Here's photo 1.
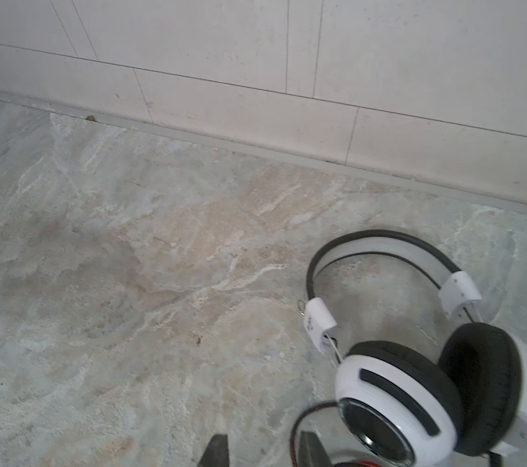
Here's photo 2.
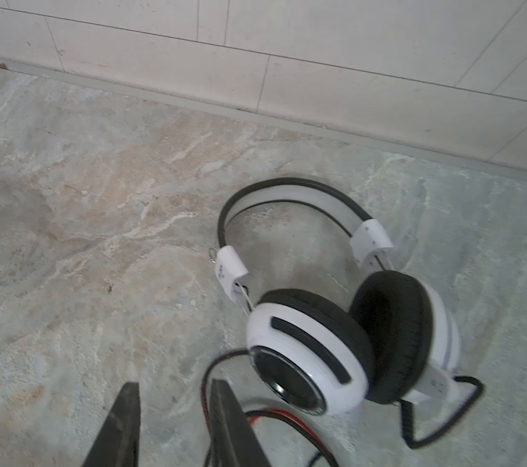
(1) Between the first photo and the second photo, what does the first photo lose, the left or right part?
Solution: right
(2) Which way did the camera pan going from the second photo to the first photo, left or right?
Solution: left
